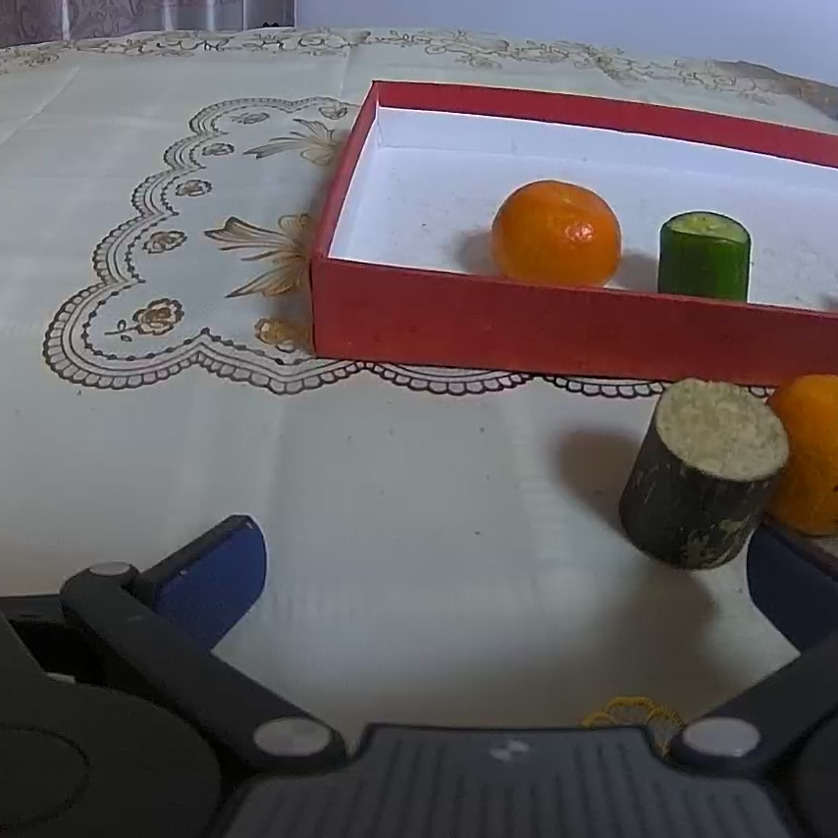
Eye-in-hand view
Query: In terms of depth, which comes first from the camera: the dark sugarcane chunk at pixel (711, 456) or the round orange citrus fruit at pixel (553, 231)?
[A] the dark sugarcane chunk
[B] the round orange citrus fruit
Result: A
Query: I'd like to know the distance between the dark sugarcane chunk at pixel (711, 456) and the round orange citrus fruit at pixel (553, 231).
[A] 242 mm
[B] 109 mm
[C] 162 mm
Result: B
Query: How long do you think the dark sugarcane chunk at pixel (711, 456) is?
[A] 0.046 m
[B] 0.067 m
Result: A
